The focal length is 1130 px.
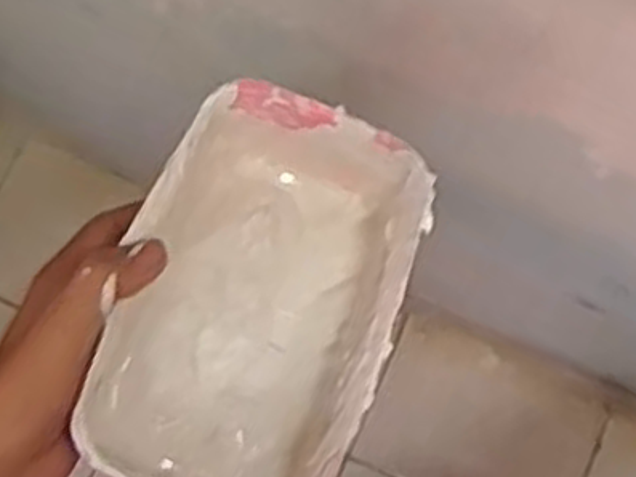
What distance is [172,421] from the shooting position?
521 mm

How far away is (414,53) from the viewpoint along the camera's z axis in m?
0.833

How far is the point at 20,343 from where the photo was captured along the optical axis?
46.3cm

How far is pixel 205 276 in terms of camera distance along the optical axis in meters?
0.540

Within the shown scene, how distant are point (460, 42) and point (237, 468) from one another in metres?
0.392

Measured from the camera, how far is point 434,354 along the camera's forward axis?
1.466m

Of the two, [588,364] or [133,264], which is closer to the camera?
[133,264]

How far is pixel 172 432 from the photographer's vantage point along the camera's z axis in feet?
1.706

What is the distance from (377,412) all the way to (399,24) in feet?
2.485

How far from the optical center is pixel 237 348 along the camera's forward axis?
1.765 ft

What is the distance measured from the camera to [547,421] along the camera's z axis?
4.851 ft

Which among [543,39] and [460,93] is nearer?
[543,39]

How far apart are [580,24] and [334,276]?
277mm

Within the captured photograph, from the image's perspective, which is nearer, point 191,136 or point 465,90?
point 191,136

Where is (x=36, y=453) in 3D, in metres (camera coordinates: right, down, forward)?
(-0.116, 0.088, 0.463)

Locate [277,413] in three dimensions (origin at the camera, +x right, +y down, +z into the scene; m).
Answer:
(-0.019, 0.082, 0.530)

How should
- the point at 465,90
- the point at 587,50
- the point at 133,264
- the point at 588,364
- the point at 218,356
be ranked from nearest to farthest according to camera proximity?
the point at 133,264, the point at 218,356, the point at 587,50, the point at 465,90, the point at 588,364

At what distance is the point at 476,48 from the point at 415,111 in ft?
0.394

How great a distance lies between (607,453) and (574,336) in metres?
0.161

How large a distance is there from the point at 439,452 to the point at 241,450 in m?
0.993

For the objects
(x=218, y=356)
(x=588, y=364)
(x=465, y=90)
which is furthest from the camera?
(x=588, y=364)

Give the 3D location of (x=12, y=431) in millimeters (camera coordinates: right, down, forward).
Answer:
(-124, 78, 456)

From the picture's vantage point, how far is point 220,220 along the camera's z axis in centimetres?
54.6
